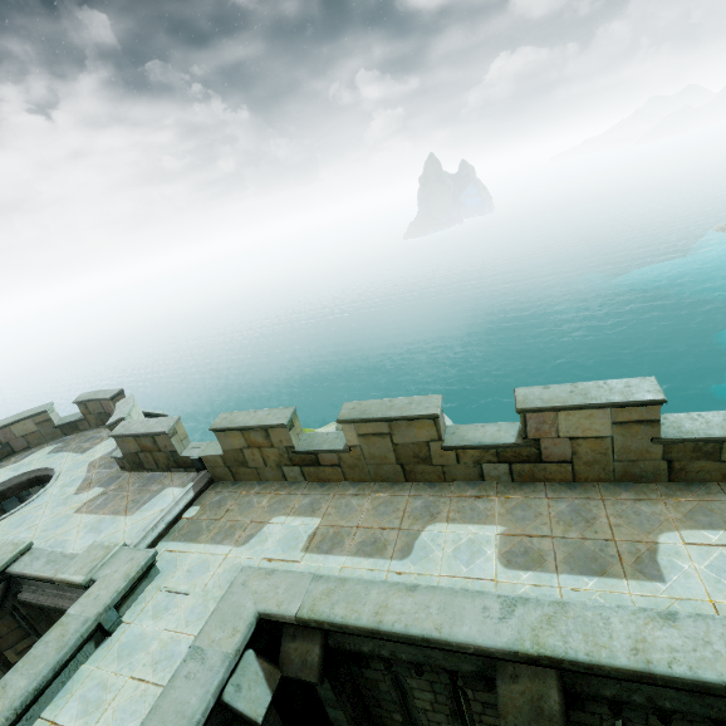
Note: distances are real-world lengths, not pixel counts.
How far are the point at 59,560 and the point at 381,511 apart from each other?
24.8 feet

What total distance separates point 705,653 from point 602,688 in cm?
125

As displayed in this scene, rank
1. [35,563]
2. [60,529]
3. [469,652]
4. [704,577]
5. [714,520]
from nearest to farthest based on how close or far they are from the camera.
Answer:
1. [469,652]
2. [704,577]
3. [714,520]
4. [35,563]
5. [60,529]

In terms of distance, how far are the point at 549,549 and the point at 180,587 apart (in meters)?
7.14

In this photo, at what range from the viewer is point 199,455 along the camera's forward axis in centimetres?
1110

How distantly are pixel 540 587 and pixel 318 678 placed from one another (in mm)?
3652

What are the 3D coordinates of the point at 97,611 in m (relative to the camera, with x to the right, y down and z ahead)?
(-4.96, 4.64, 7.17)

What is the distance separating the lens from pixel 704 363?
50294mm

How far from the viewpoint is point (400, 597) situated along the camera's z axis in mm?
5963

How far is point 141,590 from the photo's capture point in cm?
806

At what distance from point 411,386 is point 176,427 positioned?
5288 centimetres

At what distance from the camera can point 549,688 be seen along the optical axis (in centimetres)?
484

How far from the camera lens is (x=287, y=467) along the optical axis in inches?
404

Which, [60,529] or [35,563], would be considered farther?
[60,529]

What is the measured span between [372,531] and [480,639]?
3.26 meters

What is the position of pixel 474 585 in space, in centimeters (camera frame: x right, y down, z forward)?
(180, 366, 649)

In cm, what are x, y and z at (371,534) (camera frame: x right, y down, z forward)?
(15, 352, 806)

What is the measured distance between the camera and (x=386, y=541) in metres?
7.79

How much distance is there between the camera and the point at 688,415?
7.40m

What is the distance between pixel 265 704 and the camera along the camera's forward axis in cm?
563

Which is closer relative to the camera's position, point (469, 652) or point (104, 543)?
point (469, 652)

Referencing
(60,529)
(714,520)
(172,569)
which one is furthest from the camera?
(60,529)

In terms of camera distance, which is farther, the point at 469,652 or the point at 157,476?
the point at 157,476
